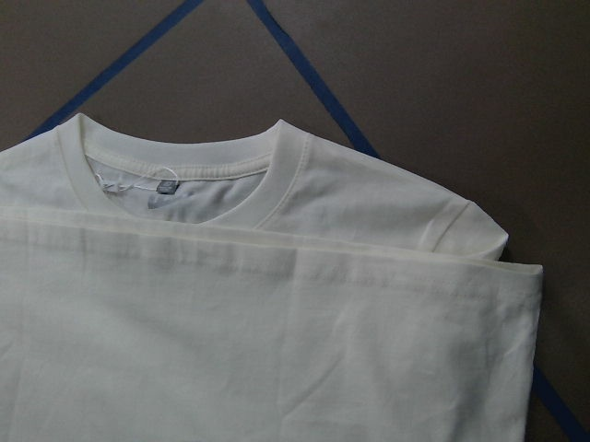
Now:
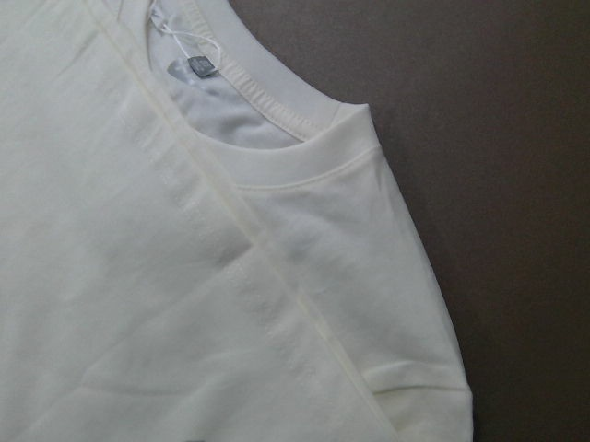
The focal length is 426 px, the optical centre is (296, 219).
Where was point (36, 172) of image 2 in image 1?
out of view
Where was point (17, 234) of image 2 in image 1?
out of view
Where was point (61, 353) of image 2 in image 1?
out of view
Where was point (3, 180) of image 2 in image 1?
out of view
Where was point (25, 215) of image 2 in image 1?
out of view
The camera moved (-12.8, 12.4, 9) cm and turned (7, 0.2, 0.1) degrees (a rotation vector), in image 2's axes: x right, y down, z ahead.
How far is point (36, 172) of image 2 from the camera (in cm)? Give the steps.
In image 1: out of view, so can't triangulate
Estimated depth ≈ 25.1 cm
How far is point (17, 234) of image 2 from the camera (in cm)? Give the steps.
In image 1: out of view, so can't triangulate
Estimated depth ≈ 24.7 cm
